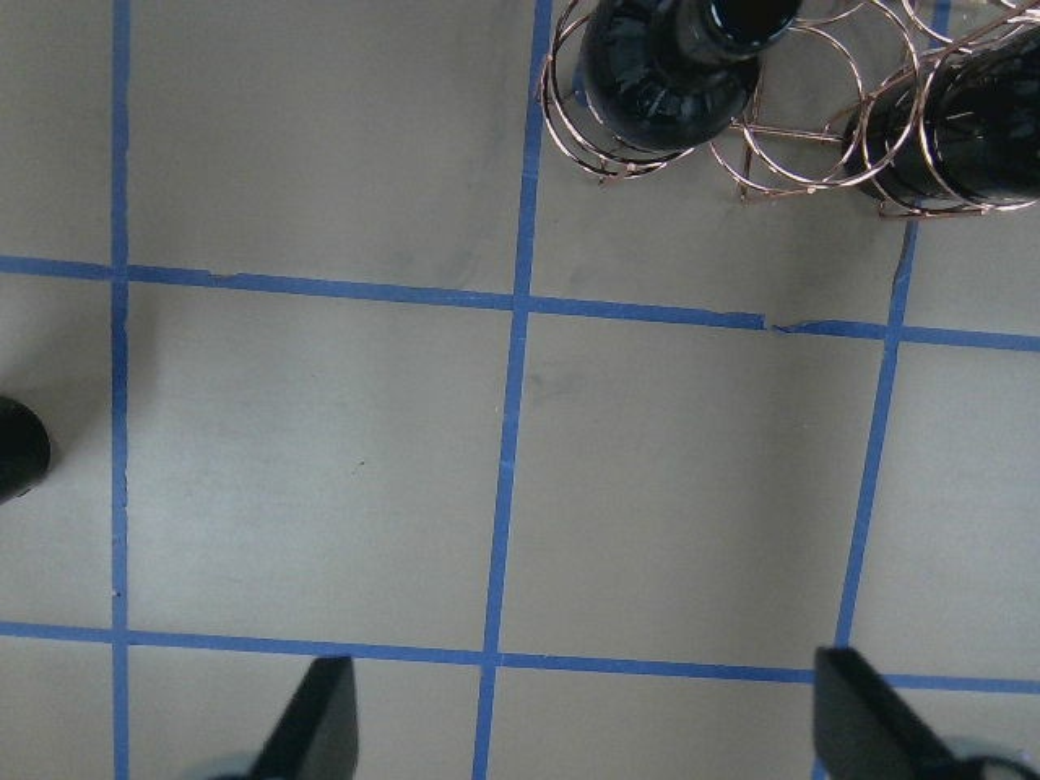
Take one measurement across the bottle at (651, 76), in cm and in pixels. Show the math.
Physical size: about 6.7 cm
Edge pixels: (582, 76), (758, 76)
Size in the image = 758 - 582 = 176 px
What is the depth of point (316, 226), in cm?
45.2
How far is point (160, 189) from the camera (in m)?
0.446
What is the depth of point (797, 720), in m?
0.519
